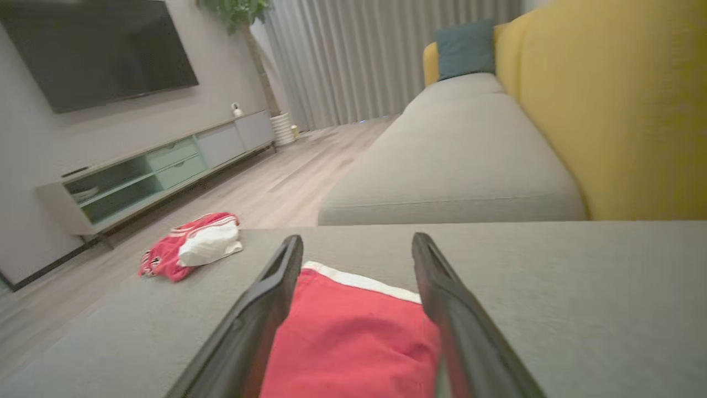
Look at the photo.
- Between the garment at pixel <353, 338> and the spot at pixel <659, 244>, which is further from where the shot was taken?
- the spot at pixel <659, 244>
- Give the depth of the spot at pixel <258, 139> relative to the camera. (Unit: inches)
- 118.8 inches
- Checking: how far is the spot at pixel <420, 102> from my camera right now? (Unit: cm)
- 157.3 centimetres
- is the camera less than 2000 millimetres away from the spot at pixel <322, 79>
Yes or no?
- no
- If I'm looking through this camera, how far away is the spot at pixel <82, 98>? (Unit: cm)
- 181.9 centimetres
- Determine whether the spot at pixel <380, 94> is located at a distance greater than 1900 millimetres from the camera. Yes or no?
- yes
